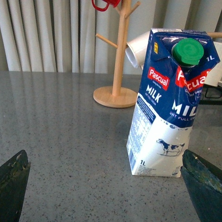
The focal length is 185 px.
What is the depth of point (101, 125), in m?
0.404
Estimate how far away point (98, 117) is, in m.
0.431
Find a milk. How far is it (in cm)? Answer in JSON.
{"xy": [169, 101], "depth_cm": 20.9}
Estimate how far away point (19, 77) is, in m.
0.650
